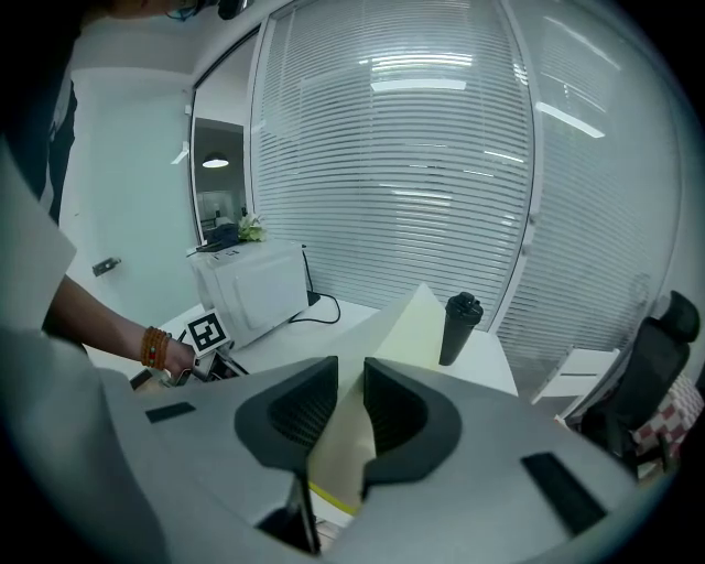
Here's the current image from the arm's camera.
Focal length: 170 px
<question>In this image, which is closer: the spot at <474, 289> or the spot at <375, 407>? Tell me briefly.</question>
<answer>Pretty sure it's the spot at <375, 407>.</answer>
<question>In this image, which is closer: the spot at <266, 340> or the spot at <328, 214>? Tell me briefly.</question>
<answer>Pretty sure it's the spot at <266, 340>.</answer>
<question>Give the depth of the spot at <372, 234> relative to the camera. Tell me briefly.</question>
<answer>Looks like 55.7 centimeters.</answer>
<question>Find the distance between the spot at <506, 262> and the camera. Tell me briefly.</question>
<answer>Close to 41.3 centimeters.</answer>
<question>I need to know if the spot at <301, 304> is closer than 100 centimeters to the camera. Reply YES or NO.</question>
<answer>YES.</answer>
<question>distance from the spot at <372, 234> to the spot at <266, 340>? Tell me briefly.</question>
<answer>Somewhere around 48.9 centimeters.</answer>
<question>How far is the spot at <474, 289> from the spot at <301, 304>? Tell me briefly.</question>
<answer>Approximately 59.5 centimeters.</answer>
